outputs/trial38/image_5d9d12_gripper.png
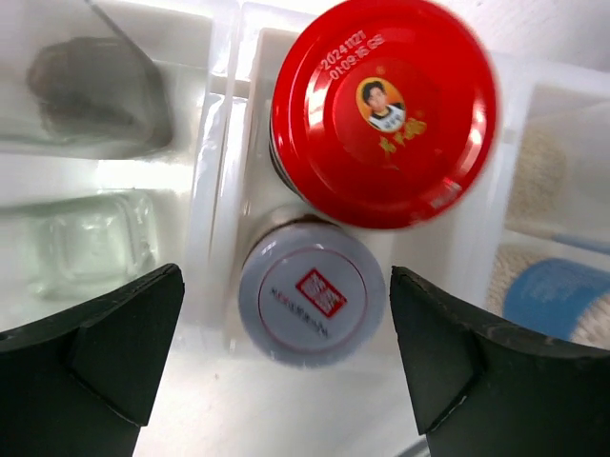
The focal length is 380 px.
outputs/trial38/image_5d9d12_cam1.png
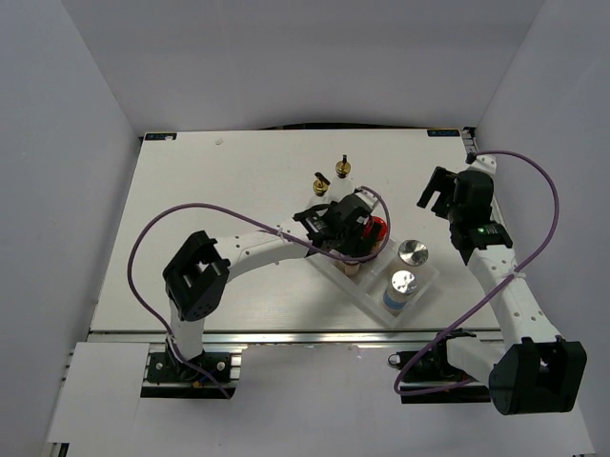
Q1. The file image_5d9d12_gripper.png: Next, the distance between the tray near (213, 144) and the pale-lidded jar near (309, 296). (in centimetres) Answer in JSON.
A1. {"answer_cm": 7.5}

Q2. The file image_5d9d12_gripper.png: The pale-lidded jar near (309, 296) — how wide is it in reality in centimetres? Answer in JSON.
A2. {"answer_cm": 5.9}

